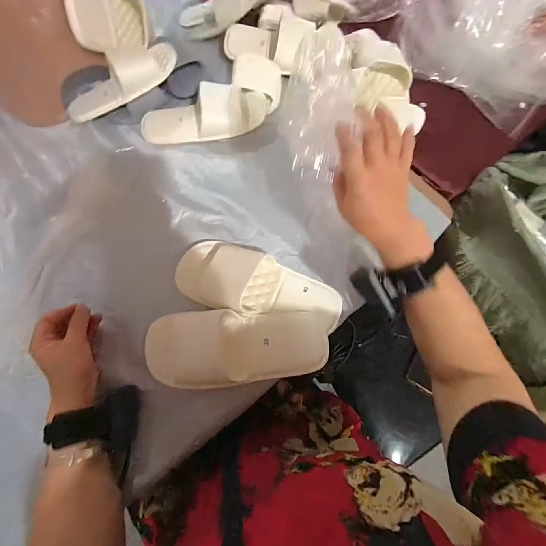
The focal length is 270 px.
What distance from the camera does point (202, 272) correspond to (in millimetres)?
411

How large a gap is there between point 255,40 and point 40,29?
0.396 meters

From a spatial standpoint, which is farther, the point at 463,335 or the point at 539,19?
the point at 539,19

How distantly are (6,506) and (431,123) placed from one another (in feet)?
3.289

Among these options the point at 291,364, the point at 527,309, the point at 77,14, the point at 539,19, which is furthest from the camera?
the point at 539,19

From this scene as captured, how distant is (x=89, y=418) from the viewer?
33.4 centimetres

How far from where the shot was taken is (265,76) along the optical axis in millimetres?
579

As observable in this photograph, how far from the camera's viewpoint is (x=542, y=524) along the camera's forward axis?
0.159 meters

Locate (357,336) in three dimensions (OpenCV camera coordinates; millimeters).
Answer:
(188, 142, 610)

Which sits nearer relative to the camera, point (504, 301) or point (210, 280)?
point (210, 280)

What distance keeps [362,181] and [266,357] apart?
0.863 feet

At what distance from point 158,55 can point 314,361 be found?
0.597 meters

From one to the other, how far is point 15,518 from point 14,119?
0.650m

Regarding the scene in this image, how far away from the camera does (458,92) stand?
0.596m

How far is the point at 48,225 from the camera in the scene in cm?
45.4

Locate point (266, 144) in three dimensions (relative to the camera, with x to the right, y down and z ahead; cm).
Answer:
(-1.2, -24.8, 52.9)

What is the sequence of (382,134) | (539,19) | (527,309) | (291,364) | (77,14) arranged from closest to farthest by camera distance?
(382,134)
(291,364)
(77,14)
(527,309)
(539,19)

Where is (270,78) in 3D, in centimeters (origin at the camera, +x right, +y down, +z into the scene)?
(-0.5, -41.5, 58.5)

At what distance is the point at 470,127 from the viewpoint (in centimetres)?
59.6

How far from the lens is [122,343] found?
0.403 m

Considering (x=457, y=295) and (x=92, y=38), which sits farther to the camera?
(x=92, y=38)

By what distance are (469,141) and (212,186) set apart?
1.866 ft

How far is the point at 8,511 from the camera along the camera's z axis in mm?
342
